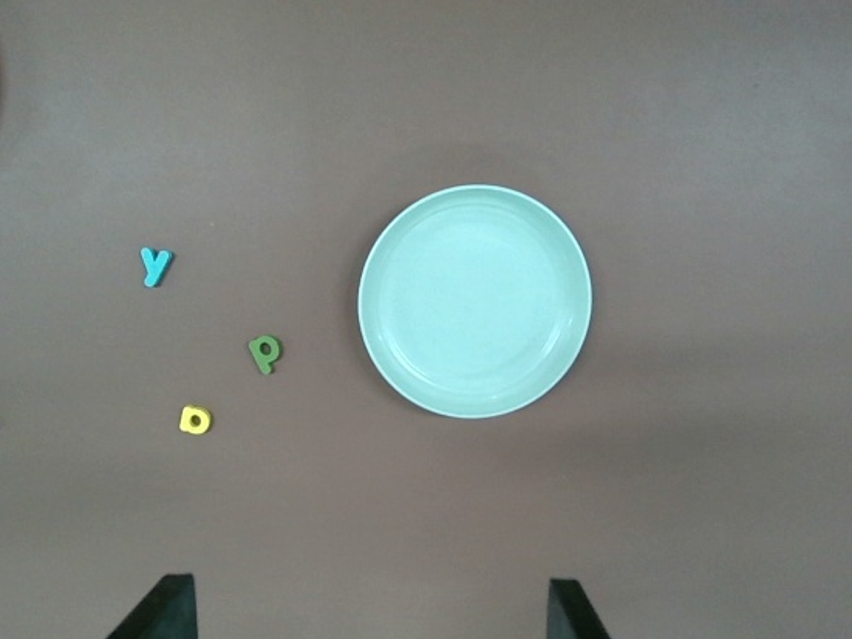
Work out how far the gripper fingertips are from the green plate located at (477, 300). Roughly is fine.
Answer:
0.39 m
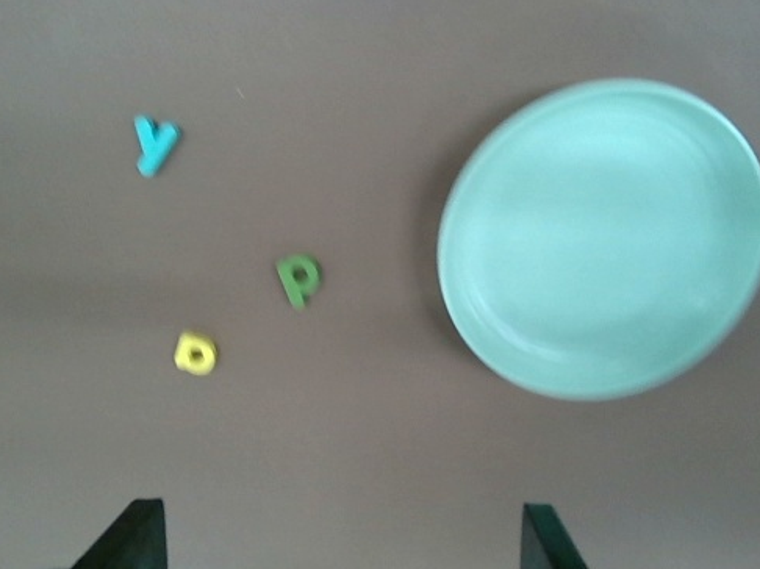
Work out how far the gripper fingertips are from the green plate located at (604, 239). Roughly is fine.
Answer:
0.28 m
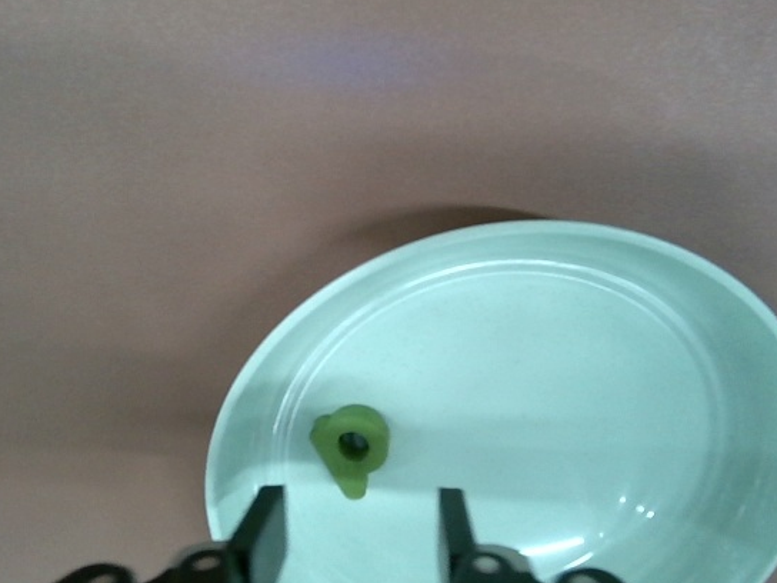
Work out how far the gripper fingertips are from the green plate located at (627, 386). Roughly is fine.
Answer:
0.10 m
